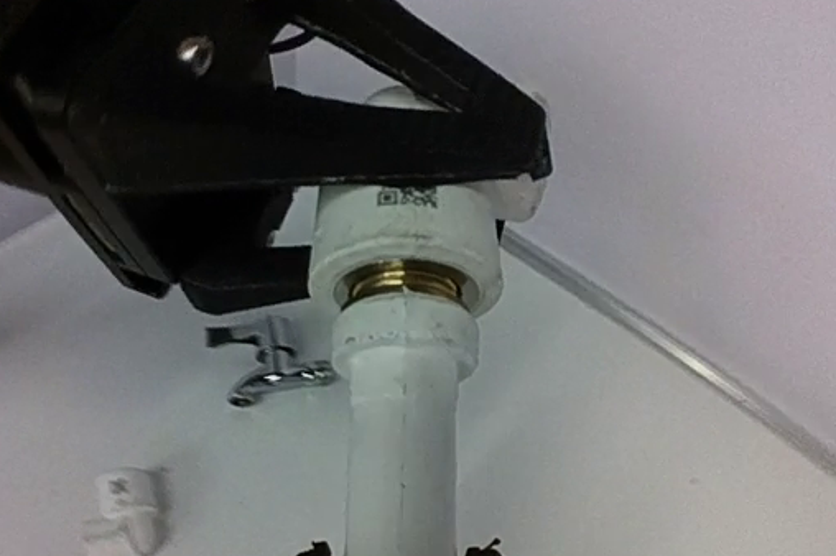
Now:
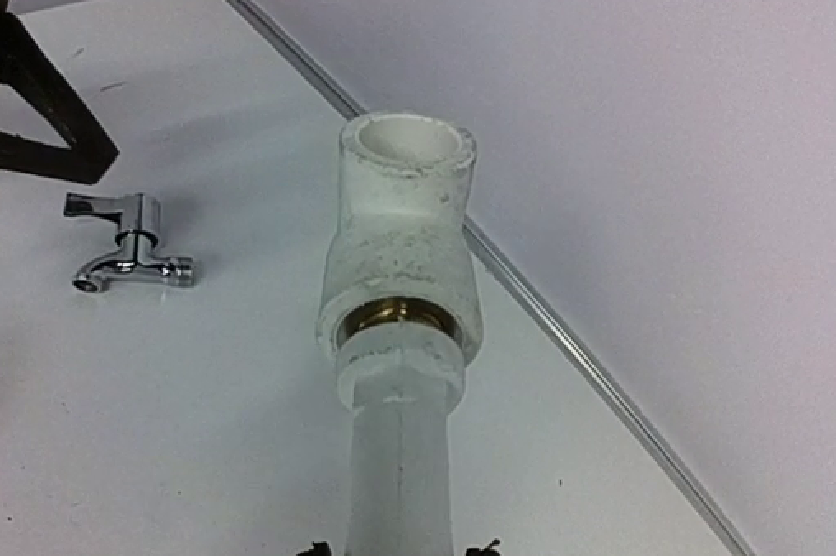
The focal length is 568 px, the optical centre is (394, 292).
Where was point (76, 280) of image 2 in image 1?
[230, 398]
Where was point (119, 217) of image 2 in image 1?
[256, 339]
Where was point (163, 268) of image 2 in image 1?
[303, 373]
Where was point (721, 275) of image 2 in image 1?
[796, 254]
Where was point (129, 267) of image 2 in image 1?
[275, 378]
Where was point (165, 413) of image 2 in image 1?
[332, 494]
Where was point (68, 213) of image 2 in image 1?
[211, 344]
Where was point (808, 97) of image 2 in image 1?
[821, 67]
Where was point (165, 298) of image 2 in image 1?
[310, 398]
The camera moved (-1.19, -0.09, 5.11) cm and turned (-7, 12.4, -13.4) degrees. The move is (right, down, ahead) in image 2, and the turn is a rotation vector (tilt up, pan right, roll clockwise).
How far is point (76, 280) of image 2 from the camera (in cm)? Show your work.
Same point in image 1: (230, 398)
Lens distortion: too large to triangulate
Estimated depth ~ 31.4 cm
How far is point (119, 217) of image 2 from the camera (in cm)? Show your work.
Same point in image 1: (256, 339)
Lens distortion: too large to triangulate
Estimated depth ~ 34.4 cm
